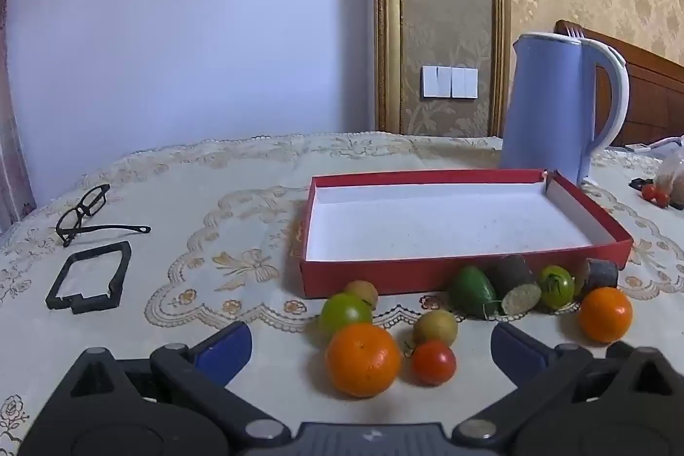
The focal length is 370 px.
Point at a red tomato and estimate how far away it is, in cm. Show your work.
Position in the image: (434, 364)
Opposite edges: (417, 378), (449, 347)
Apparent size = √((449 − 417)² + (378 − 347)²) = 45 px
Physical size ≈ 2.6 cm
Depth = focal length × physical size ÷ apparent size = 370 × 2.6 ÷ 45 = 21.4 cm
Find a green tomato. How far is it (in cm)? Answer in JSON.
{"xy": [556, 285], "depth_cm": 24.8}
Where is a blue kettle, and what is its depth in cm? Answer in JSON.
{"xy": [551, 115], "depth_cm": 45.1}
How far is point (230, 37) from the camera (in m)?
0.852
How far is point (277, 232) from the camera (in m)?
0.373
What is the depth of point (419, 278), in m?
0.277
